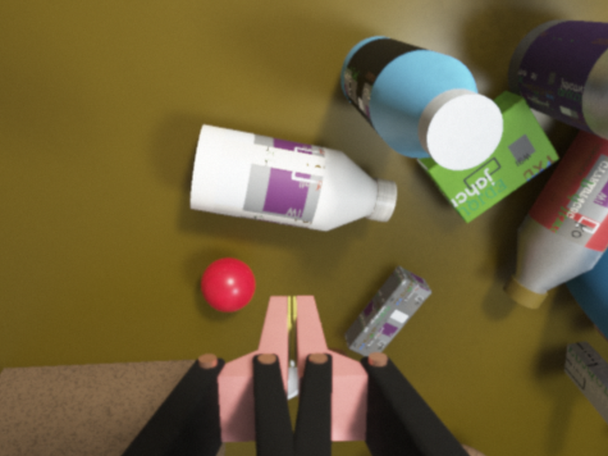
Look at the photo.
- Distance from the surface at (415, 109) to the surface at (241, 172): 12.7 cm
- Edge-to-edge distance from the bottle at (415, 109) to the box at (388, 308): 13.0 cm
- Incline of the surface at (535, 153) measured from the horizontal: 0 deg
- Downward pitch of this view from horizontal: 64 deg
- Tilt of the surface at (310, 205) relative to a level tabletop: 6 deg
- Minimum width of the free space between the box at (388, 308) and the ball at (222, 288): 10.0 cm
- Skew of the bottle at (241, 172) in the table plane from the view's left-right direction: 13 deg
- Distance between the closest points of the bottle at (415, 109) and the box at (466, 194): 4.4 cm
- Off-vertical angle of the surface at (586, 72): 0 deg
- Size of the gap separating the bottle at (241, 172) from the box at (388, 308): 6.1 cm
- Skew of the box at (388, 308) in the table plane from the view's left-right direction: 58 deg
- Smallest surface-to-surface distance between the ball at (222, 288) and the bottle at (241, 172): 4.4 cm
